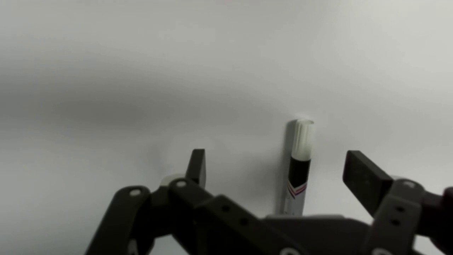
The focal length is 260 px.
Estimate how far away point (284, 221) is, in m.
0.095
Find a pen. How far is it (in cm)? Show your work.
Position in the image: (302, 142)
Edge pixels: (289, 166), (309, 168)
Size in the image = √((309 - 289)² + (168 - 166)²) = 20 px
Physical size ≈ 1.5 cm
Depth = focal length · physical size / size in the image = 260 · 1.5 / 20 = 19.5 cm
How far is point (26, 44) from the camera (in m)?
0.182
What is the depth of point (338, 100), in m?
0.189
